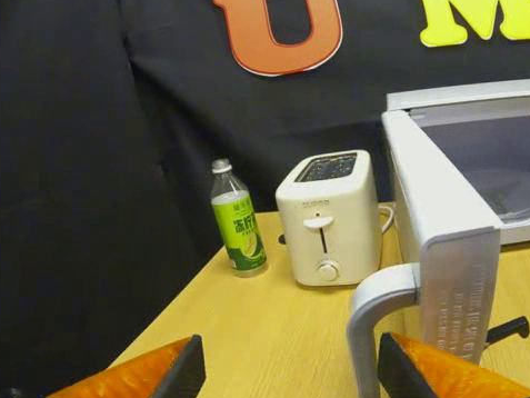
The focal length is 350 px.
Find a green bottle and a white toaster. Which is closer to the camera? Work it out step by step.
Green bottle: at (231, 201), depth ≈ 49.0 cm
White toaster: at (326, 196), depth ≈ 42.1 cm
Compare the depths: 42.1 < 49.0
Answer: white toaster
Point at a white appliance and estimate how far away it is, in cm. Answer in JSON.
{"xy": [522, 157], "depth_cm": 53.4}
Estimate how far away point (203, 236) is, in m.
0.89
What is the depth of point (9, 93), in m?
0.50
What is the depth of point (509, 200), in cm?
48.9
